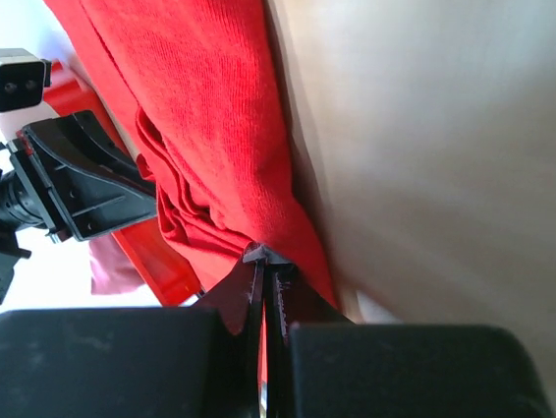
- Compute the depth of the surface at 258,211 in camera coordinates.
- approximately 10.5 cm
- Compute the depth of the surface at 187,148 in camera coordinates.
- approximately 12.2 cm
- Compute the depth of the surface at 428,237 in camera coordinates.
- approximately 7.1 cm
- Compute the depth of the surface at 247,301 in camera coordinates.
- approximately 8.7 cm
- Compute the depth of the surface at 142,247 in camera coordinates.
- approximately 59.6 cm
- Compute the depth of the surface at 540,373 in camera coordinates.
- approximately 6.5 cm
